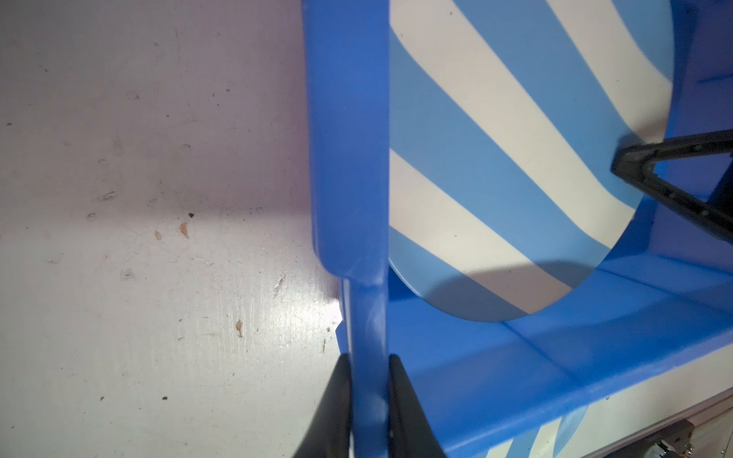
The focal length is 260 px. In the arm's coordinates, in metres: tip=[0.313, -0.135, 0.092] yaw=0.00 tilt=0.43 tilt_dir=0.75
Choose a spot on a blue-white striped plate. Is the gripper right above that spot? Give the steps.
Blue-white striped plate: pixel (525, 84)
Going straight down, the gripper lands at: (366, 373)
Offset right in the picture ≈ 0.092 m
Offset up in the picture ≈ 0.109 m
Picture right, in the arm's axes = (cos(yaw), sin(yaw)) = (cos(0.00), sin(0.00)) = (1.000, 0.000)
Picture up, in the arm's axes = (-sin(yaw), cos(yaw)) = (0.000, 1.000)
Move = offset right · picture right + offset up · picture up = 0.092 · (1.000, 0.000) + 0.109 · (0.000, 1.000) = (0.092, 0.109) m
Goal = tip + move = (0.313, -0.135) + (0.092, 0.109) = (0.405, -0.026) m
Distance to move = √(0.092² + 0.109²) = 0.143 m
Lined up (within 0.02 m)? 0.143 ≥ 0.02, so no
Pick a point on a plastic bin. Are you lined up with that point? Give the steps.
Plastic bin: pixel (500, 377)
Going straight down, the gripper lands at: (366, 373)
Offset right in the picture ≈ 0.067 m
Offset up in the picture ≈ -0.021 m
Picture right, in the arm's axes = (cos(yaw), sin(yaw)) = (cos(0.00), sin(0.00)) = (1.000, 0.000)
Picture up, in the arm's axes = (-sin(yaw), cos(yaw)) = (0.000, 1.000)
Move = offset right · picture right + offset up · picture up = 0.067 · (1.000, 0.000) + (-0.021) · (0.000, 1.000) = (0.067, -0.021) m
Goal = tip + move = (0.313, -0.135) + (0.067, -0.021) = (0.380, -0.156) m
Distance to move = √(0.067² + (-0.021)²) = 0.070 m
Lined up (within 0.02 m)? 0.070 ≥ 0.02, so no
